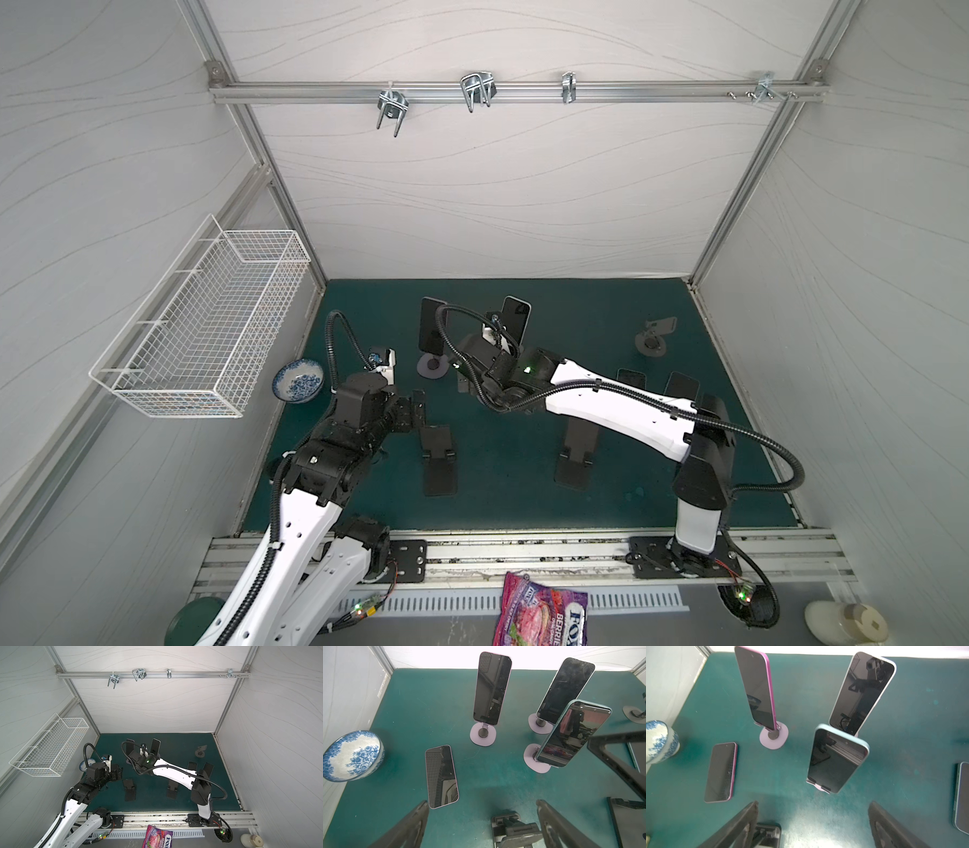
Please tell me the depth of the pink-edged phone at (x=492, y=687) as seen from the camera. around 22.5 centimetres
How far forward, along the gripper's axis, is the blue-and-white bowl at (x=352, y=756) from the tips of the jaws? around 18.6 centimetres
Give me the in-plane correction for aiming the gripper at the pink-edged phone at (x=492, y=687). 1.9 centimetres to the right, 7.9 centimetres up
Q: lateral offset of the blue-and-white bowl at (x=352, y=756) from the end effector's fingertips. 34.0 centimetres to the left
